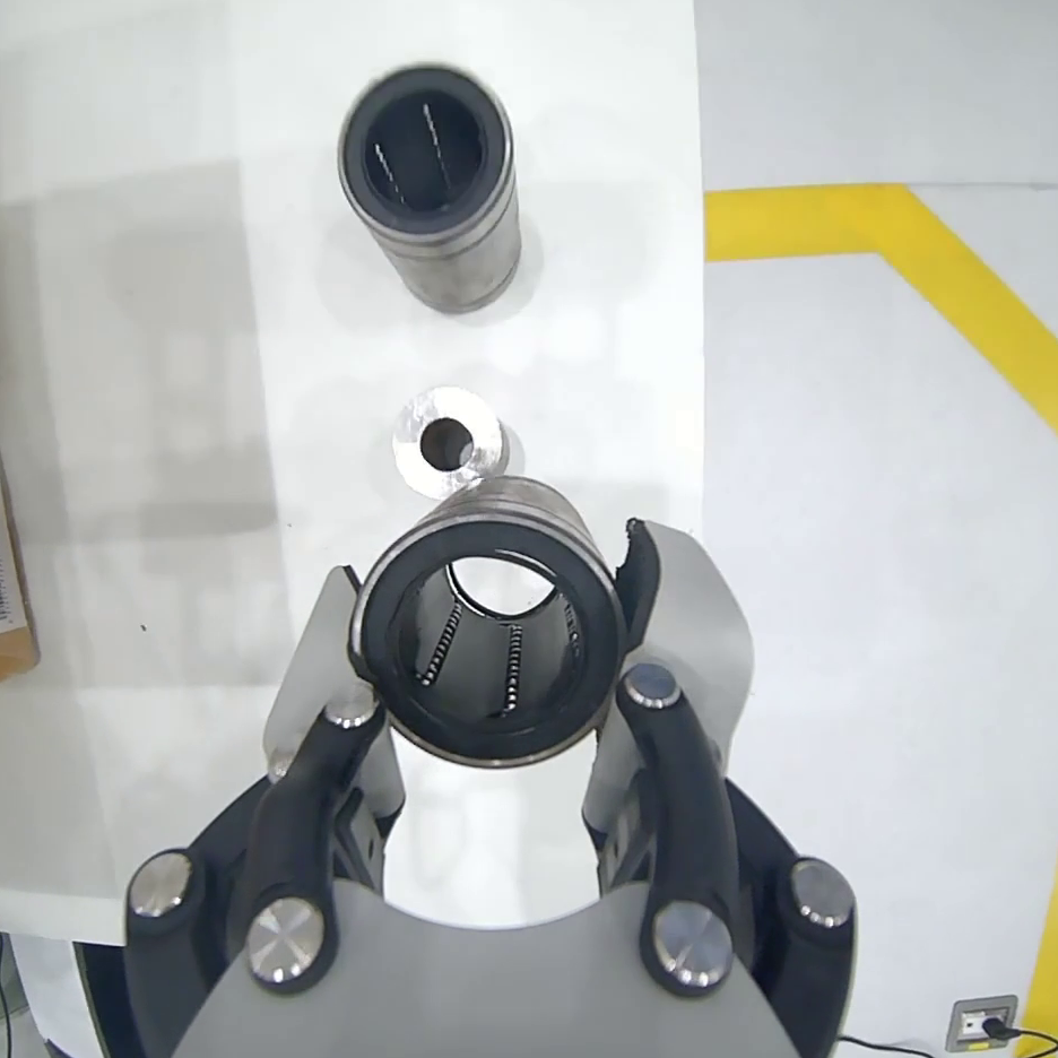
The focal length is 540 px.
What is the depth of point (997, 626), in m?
0.77
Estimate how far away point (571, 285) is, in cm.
21.5
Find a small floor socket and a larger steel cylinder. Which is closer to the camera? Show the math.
Small floor socket: at (965, 1028), depth ≈ 84.1 cm
Larger steel cylinder: at (427, 174), depth ≈ 18.8 cm
Compare the depths: 18.8 < 84.1
Closer: larger steel cylinder
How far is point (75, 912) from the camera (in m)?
0.29
